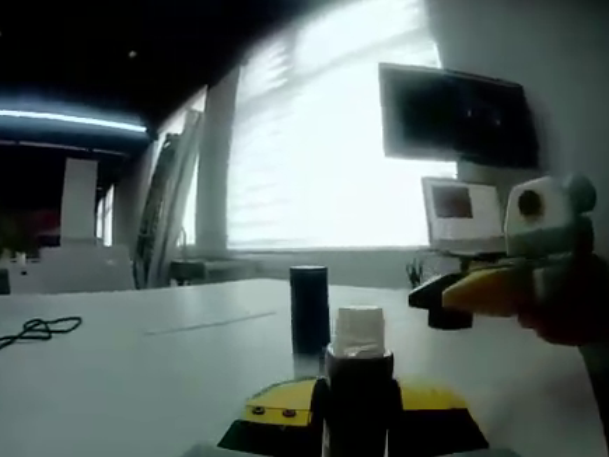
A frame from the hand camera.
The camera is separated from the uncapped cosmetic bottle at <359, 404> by 9 cm.
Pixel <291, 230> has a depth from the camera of 183 cm.
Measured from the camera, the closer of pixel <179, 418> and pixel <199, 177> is pixel <179, 418>.
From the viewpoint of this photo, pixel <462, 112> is 88 cm away.
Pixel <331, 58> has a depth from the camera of 169 cm.
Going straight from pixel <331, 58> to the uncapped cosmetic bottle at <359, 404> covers 199 cm.
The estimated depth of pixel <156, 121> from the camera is 390 cm.
